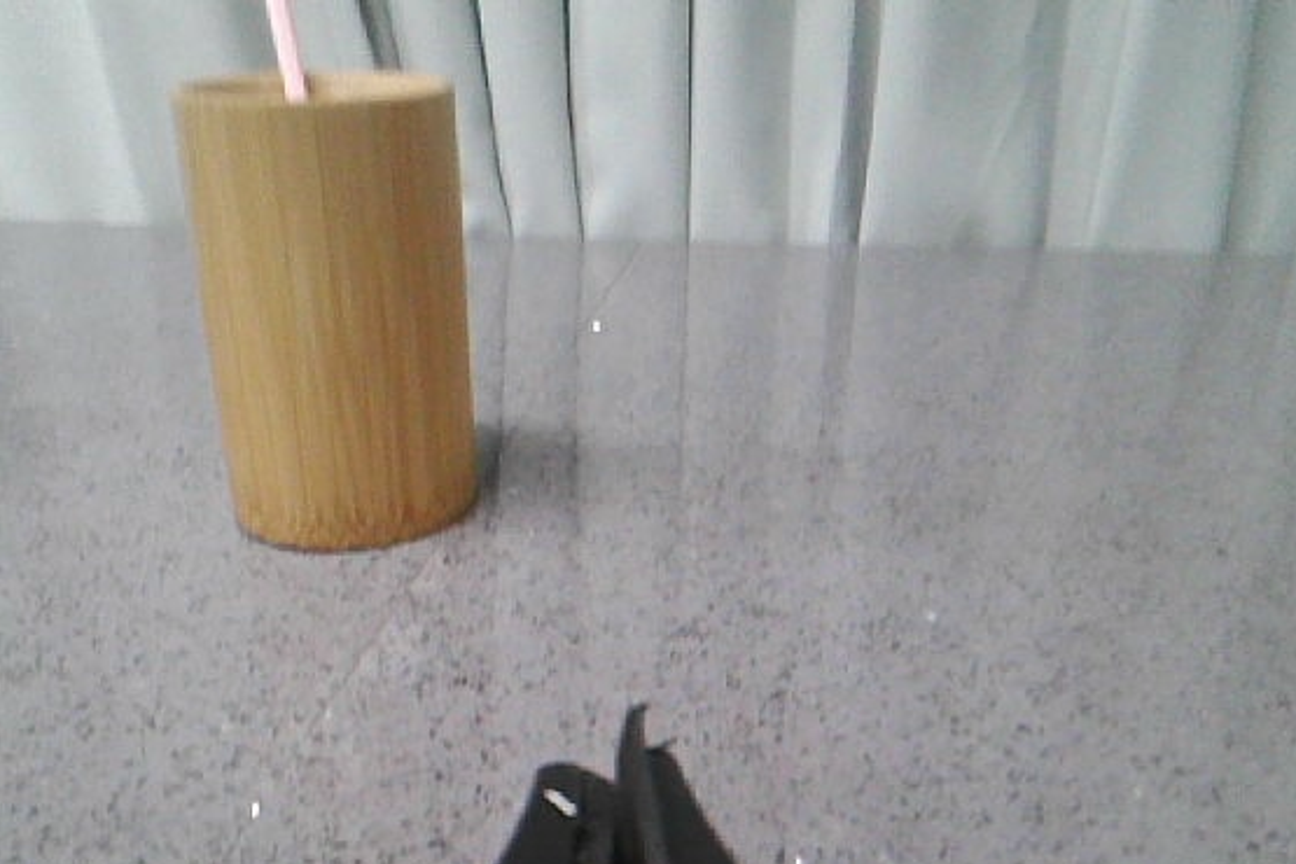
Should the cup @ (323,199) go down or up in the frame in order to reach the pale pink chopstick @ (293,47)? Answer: up
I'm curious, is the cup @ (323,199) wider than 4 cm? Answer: yes
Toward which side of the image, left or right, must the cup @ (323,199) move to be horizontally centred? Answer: right
